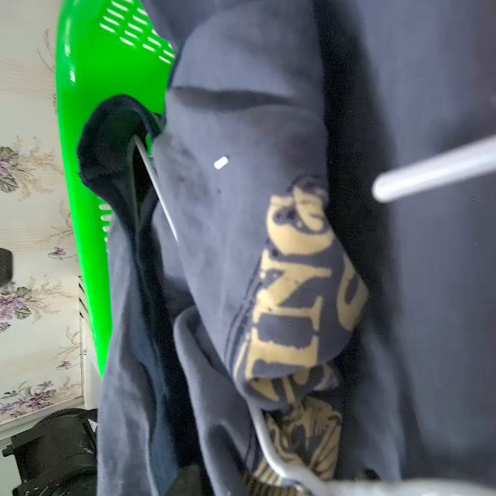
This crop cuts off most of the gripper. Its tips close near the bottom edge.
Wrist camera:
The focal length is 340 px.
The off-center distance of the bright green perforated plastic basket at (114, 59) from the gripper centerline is 10cm to the left.
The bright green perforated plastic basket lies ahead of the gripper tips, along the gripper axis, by 20cm.
